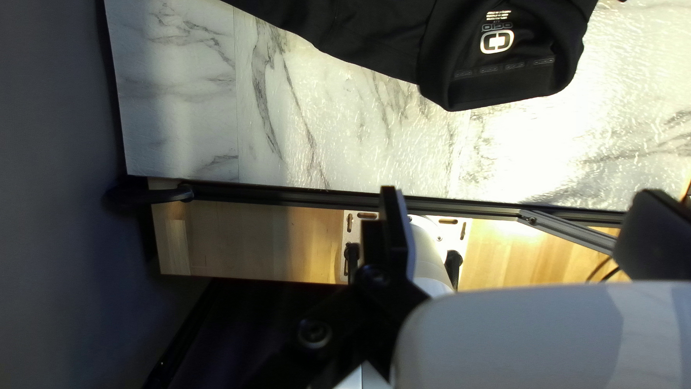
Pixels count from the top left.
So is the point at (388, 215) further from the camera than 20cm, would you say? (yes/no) no
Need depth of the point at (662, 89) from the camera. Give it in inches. about 19.2in
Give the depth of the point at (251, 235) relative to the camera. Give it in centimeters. about 59.1cm
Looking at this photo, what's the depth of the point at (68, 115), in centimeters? about 45.0cm
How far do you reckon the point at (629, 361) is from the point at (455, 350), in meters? about 0.027m
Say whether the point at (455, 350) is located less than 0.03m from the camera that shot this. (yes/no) no
